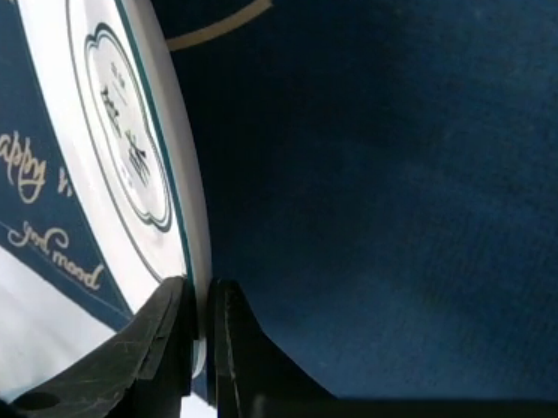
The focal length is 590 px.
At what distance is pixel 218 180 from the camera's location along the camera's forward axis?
0.216 meters

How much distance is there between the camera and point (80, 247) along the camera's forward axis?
294 mm

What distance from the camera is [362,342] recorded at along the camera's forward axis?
0.201 m

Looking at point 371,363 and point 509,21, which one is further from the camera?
point 371,363

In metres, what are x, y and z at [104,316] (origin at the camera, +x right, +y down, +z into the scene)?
(-0.093, 0.057, 0.305)

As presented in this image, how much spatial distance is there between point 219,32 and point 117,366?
131 mm

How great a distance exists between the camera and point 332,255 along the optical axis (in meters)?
0.195

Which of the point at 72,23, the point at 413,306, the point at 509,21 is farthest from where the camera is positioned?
the point at 72,23

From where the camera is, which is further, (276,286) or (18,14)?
(18,14)

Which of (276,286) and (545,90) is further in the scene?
(276,286)

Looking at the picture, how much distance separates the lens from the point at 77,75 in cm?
22.0

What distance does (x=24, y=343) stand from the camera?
400 millimetres

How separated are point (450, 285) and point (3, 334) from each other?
0.362 meters

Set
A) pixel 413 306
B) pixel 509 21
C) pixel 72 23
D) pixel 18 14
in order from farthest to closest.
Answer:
pixel 18 14 → pixel 72 23 → pixel 413 306 → pixel 509 21

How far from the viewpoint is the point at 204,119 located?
0.209 m

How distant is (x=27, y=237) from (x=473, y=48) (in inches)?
10.80

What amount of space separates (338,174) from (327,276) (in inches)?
1.47

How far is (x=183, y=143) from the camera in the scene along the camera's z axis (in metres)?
0.130

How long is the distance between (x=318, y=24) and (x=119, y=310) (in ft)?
0.613

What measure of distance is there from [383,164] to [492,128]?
1.28 inches

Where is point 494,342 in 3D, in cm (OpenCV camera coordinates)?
(6.0, 3.8, 17.1)

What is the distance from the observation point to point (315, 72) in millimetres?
174

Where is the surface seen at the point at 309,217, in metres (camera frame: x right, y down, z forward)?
(0.010, 0.003, 0.196)
